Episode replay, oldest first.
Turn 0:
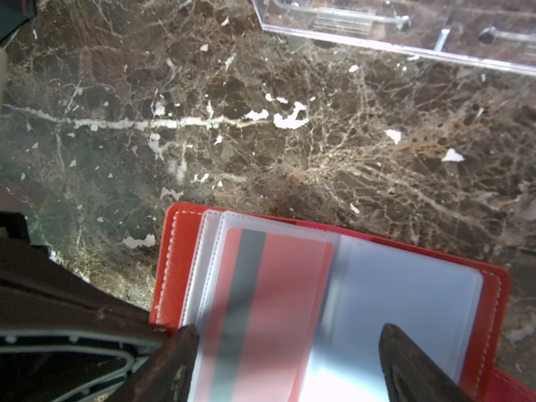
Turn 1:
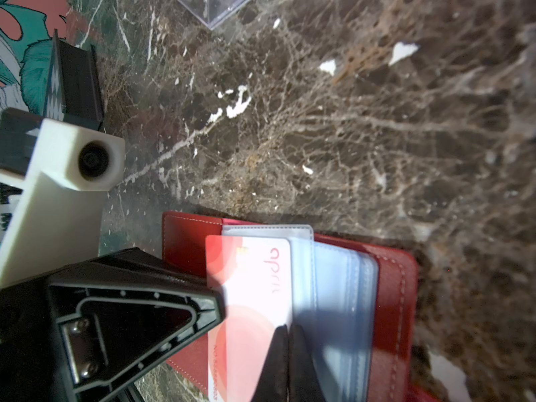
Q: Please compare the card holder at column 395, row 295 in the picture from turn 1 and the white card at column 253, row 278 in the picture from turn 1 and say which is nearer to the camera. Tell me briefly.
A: Pretty sure it's the card holder.
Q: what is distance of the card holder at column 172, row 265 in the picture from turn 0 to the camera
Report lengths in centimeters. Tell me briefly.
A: About 9.0 cm.
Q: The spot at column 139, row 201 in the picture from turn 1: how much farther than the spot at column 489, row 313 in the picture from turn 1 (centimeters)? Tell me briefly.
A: 17.6 cm.
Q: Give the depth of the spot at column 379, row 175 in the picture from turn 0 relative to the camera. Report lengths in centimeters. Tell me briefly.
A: Around 11.4 cm.
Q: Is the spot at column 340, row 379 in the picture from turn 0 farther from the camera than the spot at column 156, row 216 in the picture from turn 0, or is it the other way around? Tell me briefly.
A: Farther: the spot at column 156, row 216 in the picture from turn 0
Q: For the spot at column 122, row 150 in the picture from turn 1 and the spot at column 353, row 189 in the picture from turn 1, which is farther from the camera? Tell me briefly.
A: The spot at column 122, row 150 in the picture from turn 1 lies farther out.
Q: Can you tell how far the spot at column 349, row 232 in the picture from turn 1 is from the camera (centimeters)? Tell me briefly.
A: 8.6 cm.
